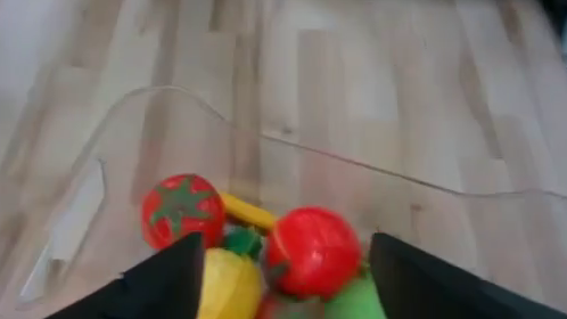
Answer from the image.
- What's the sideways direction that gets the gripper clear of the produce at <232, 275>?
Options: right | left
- right
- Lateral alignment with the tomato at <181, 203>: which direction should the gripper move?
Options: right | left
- left
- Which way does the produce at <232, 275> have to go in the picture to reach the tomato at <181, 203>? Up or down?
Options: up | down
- up
